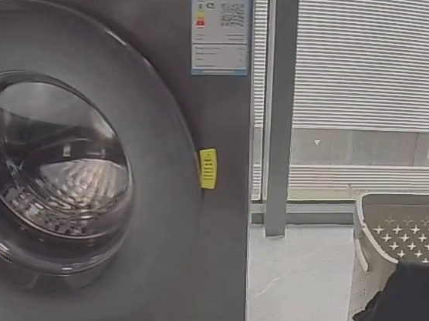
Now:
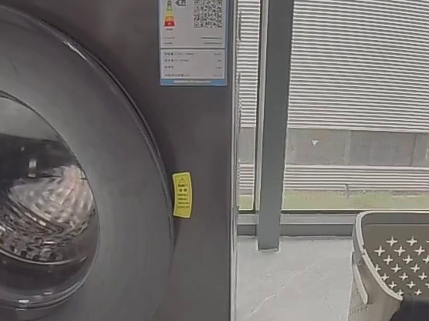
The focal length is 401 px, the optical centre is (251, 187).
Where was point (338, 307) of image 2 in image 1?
[341, 286]
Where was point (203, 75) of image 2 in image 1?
[228, 66]
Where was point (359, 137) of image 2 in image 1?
[360, 130]
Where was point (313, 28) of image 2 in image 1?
[316, 28]
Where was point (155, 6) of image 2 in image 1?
[188, 8]
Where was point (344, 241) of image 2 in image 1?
[346, 228]
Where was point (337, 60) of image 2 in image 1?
[340, 60]
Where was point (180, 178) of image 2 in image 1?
[207, 154]
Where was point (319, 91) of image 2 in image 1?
[323, 91]
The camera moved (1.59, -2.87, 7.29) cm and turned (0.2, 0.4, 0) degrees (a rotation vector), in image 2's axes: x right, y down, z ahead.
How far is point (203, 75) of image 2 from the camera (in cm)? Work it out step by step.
Same point in image 1: (228, 66)
Lens distortion: small
With the camera's turn undone = (228, 66) rotated by (-0.2, -0.4, 0) degrees = (225, 67)
Parallax in x = 225 − 203 = 22 px
Pixels from centre = 225 − 251 = -26 px
Depth = (focal length × move right − pixels from centre × move ahead) ÷ parallax = (401 × 1.59 − (-26) × 7.29) ÷ 22 = (637.59 − (-189.54)) ÷ 22 = 827.13 ÷ 22 = 37.6 cm
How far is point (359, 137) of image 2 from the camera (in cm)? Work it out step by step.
Same point in image 1: (360, 130)
Lens distortion: small
With the camera's turn undone = (360, 130) rotated by (-0.2, -0.4, 0) degrees = (357, 132)
Parallax in y = 132 − 137 = -5 px, too small to triangulate
Depth ≈ 124.8 cm
